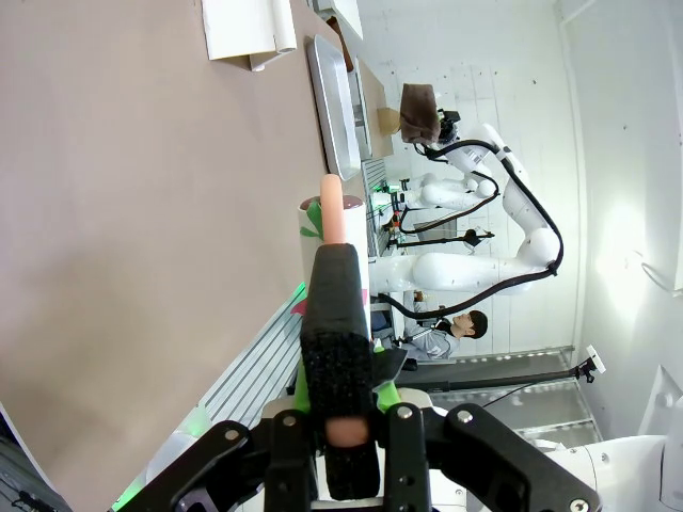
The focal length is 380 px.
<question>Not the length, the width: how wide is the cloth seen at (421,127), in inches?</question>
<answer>3.6 inches</answer>
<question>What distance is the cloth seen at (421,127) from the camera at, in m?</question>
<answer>0.917 meters</answer>
